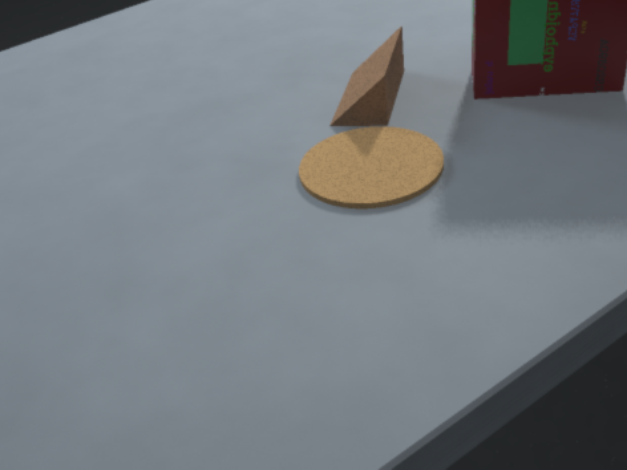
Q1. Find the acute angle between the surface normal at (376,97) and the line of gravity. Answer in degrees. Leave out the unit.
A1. 90

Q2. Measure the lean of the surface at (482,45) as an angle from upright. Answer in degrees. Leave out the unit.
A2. 0

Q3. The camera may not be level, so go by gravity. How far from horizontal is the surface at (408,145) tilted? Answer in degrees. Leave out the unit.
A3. 0

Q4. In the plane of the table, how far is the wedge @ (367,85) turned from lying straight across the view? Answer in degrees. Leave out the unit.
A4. 77

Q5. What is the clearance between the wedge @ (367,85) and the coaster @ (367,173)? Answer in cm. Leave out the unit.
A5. 0.8

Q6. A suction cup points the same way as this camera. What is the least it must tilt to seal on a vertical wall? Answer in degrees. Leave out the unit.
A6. 37

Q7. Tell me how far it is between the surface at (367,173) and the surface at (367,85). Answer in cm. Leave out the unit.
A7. 8.2

